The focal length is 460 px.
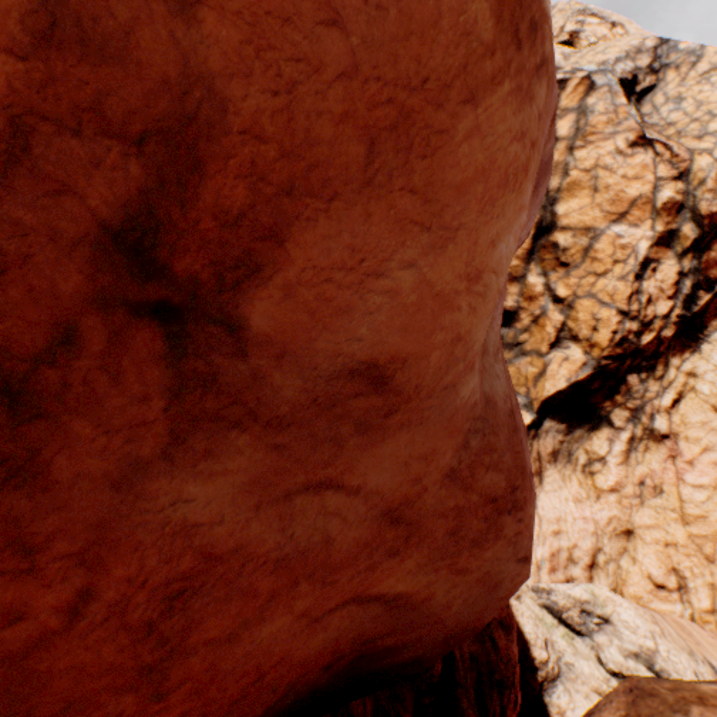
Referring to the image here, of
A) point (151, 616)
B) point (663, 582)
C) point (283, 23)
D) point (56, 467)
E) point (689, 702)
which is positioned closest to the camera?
point (283, 23)

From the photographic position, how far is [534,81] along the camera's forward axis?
106 inches

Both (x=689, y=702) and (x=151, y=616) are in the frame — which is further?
(x=689, y=702)

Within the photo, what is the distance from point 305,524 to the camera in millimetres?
3051

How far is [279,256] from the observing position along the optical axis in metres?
2.24

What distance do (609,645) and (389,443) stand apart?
17.5 metres

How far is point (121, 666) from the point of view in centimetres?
249

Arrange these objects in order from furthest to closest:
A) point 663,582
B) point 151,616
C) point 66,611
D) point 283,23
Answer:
point 663,582 → point 151,616 → point 66,611 → point 283,23

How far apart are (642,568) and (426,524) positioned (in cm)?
1991

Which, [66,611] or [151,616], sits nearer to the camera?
[66,611]

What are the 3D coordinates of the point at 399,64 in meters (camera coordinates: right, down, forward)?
(0.18, -1.32, 1.95)

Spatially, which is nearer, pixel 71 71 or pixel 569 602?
pixel 71 71

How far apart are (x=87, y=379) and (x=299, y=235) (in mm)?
1158

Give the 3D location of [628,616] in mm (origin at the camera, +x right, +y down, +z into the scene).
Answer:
(9088, 8653, 16376)

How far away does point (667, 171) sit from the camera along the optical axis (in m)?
18.6

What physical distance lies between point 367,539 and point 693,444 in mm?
21868

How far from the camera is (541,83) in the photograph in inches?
111

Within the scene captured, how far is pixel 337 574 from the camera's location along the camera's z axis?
3.56 m

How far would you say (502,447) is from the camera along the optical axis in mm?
4905

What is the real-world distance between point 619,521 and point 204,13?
2307cm

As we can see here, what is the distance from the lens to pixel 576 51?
2246cm

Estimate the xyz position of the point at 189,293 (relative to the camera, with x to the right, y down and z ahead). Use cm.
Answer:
(-81, -32, 215)

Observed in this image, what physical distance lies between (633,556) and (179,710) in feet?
70.2
